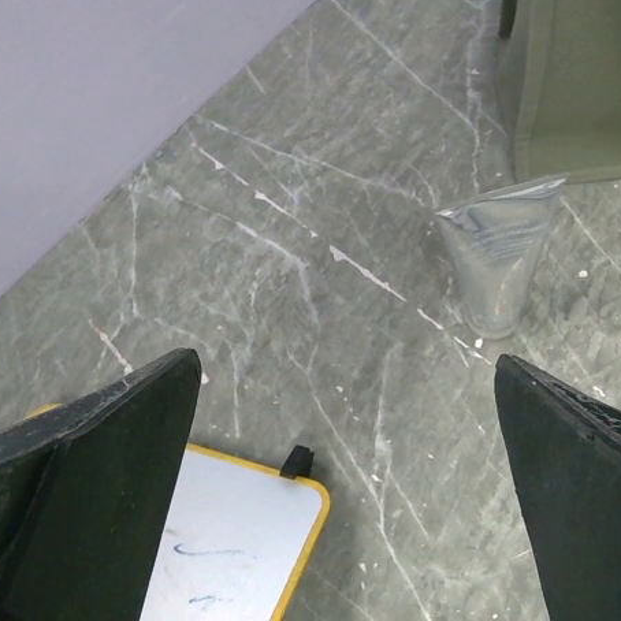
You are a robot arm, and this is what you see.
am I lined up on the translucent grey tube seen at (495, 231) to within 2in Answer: No.
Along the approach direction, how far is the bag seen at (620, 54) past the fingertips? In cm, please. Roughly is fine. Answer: About 30cm, forward only.
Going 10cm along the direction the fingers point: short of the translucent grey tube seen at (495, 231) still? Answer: Yes.
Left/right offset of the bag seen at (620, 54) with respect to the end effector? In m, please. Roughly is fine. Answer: From here, 0.19m to the right.
